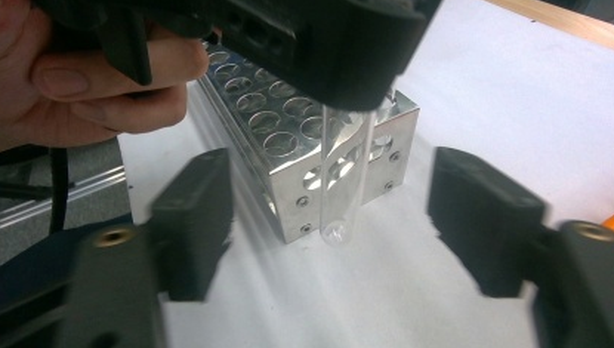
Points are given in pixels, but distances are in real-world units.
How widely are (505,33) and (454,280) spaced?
1.091ft

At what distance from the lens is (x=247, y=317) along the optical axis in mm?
194

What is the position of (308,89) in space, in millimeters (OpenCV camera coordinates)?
(0, -19, 71)

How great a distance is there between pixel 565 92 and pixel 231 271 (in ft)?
1.11

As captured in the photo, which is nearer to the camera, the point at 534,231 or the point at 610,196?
the point at 534,231

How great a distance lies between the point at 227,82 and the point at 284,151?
85 millimetres

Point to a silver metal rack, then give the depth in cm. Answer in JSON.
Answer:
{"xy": [314, 135], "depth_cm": 18.5}

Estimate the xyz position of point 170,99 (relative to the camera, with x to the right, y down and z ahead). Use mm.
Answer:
(-59, -32, 140)

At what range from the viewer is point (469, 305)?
7.32 inches

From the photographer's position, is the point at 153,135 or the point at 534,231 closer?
the point at 534,231

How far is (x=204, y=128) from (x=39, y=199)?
118.3 cm

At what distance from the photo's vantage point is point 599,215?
0.706 feet

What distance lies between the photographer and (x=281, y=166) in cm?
17.2

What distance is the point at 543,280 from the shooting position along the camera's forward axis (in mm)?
67

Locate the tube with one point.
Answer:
(343, 179)

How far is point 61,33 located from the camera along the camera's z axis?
114 millimetres

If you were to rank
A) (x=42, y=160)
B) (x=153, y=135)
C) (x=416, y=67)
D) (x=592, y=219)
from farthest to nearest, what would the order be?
(x=42, y=160)
(x=416, y=67)
(x=153, y=135)
(x=592, y=219)

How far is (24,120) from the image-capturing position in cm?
13.9

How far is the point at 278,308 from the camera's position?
7.70 inches
